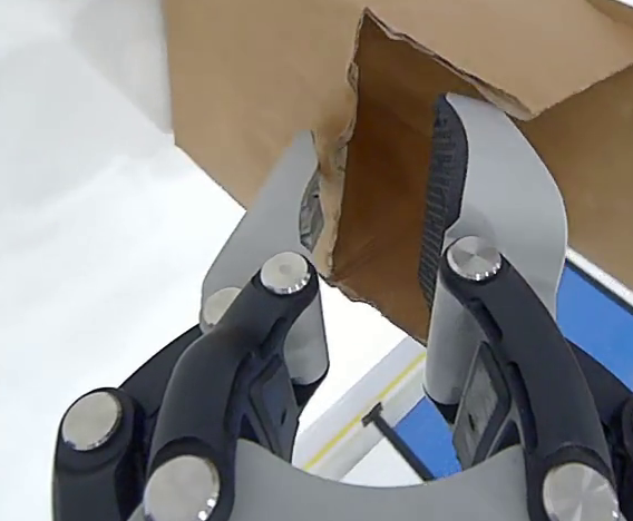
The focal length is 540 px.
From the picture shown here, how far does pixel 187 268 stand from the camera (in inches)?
9.92

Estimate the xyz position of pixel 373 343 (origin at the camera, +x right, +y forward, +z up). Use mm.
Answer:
(40, 451, -66)

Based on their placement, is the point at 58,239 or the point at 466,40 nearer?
the point at 466,40

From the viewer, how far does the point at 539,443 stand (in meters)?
0.067

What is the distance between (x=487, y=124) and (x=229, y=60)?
0.251 ft

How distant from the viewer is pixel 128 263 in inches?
8.99

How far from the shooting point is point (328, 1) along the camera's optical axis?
10.6 centimetres

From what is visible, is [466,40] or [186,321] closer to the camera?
[466,40]

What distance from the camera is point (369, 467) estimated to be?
2872 millimetres

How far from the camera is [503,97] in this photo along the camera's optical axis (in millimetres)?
99

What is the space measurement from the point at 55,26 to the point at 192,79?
1.50 inches

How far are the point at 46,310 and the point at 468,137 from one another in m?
0.178

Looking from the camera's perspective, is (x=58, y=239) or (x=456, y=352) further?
(x=58, y=239)

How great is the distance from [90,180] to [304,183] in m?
0.108

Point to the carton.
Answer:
[567,114]

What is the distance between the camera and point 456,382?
0.312 ft

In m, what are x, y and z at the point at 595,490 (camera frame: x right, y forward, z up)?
(0.030, 0.061, -0.026)

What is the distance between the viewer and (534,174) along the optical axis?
0.318 ft
